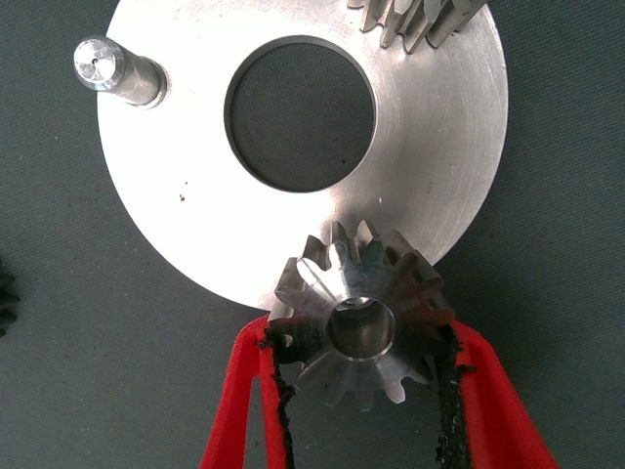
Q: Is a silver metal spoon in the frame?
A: no
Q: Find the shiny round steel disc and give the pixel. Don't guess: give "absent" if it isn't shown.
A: <195, 225>
